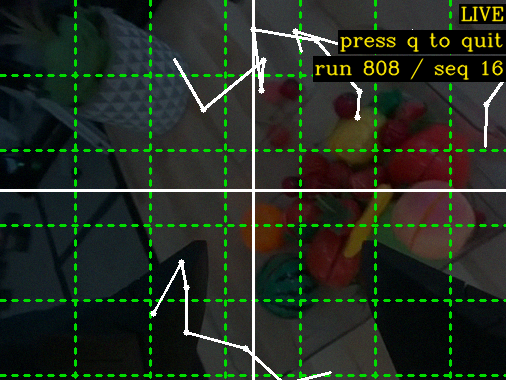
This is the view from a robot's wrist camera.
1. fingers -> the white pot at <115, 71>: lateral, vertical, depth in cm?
left 17.4, up 4.7, forward 32.8
